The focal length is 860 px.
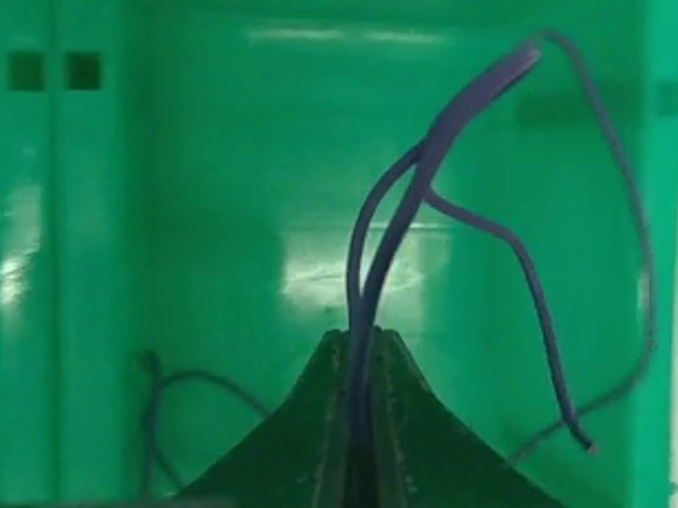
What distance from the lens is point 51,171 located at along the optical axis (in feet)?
0.501

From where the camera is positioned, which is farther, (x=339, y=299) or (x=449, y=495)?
(x=339, y=299)

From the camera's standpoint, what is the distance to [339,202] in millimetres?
237

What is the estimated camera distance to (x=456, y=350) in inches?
9.61

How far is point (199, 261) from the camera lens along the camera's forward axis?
23.2cm

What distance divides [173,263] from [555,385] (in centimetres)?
10.3

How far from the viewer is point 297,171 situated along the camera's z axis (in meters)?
0.235

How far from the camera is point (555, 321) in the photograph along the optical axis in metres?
0.207

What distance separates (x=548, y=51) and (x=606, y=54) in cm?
2.9

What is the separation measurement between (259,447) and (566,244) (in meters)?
0.125

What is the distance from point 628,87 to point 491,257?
7.8 cm

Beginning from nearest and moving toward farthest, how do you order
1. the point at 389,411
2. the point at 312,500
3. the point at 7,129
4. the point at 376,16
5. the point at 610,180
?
the point at 312,500, the point at 389,411, the point at 7,129, the point at 610,180, the point at 376,16

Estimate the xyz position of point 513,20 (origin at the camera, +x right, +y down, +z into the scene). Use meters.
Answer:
(0.044, -0.059, 0.214)

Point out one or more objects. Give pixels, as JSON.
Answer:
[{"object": "thin dark wire", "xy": [155, 396]}, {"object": "single purple wire", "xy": [400, 202]}]

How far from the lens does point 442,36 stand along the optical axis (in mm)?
235

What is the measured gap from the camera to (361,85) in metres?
0.236

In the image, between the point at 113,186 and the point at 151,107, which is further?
the point at 151,107

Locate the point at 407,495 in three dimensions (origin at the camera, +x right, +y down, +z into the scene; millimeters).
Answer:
(6, 22, 79)
